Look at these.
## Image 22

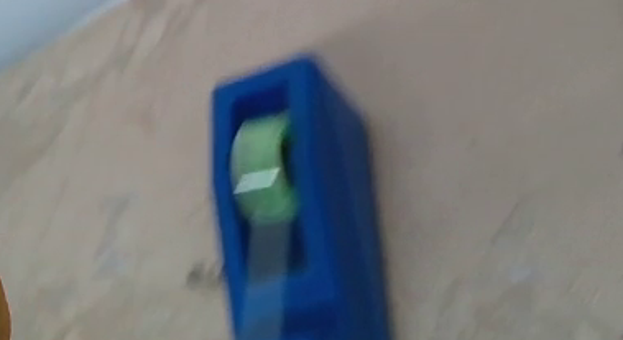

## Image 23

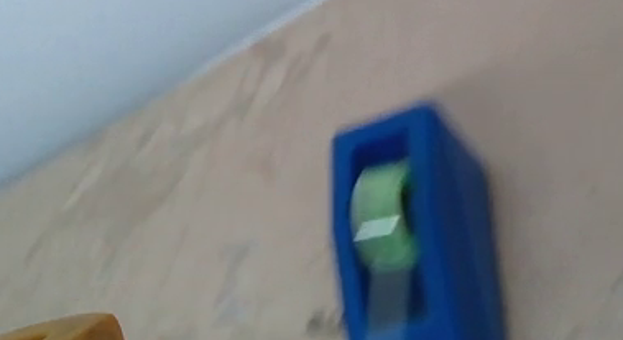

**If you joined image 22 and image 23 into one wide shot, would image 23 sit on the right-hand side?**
No

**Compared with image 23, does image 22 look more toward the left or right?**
Right

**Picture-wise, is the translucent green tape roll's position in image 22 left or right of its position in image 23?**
Left

